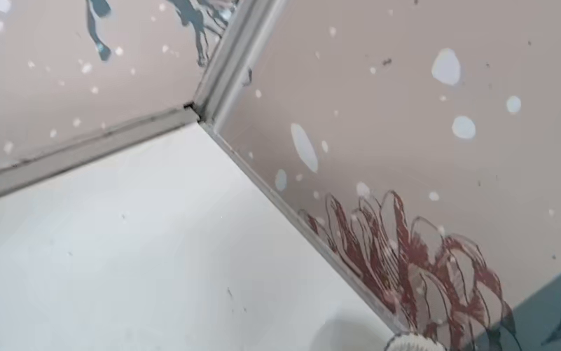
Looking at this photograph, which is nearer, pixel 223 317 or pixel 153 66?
pixel 223 317

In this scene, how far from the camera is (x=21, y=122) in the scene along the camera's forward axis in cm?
44.0

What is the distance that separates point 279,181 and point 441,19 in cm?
29.4

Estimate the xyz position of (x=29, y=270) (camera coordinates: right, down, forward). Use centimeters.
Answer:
(-21.0, 7.3, 38.6)

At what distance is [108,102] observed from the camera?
52.8 cm

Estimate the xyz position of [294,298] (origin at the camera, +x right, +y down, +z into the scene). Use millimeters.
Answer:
(11, 115, 515)

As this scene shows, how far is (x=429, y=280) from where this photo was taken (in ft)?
1.972

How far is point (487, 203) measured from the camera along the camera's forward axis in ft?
1.743

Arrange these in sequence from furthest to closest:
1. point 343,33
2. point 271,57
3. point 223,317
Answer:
point 271,57 → point 343,33 → point 223,317

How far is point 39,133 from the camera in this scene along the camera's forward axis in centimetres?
46.9

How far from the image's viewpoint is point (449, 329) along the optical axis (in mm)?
609

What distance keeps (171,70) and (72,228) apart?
0.233 m

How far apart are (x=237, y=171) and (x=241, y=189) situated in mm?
27

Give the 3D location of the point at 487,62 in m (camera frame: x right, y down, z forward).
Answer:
(0.201, -0.107, 0.481)

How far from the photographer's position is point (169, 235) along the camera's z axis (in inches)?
18.98

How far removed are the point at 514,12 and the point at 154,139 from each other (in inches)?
15.77

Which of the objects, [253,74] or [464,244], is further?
[253,74]

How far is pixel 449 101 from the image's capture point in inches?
20.25

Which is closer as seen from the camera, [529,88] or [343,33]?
[529,88]

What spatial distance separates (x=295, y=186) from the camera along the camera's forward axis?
663 millimetres

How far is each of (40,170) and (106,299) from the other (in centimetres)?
14.8

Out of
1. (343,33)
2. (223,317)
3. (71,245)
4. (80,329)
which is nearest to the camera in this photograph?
(80,329)

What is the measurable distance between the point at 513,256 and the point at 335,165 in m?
0.209
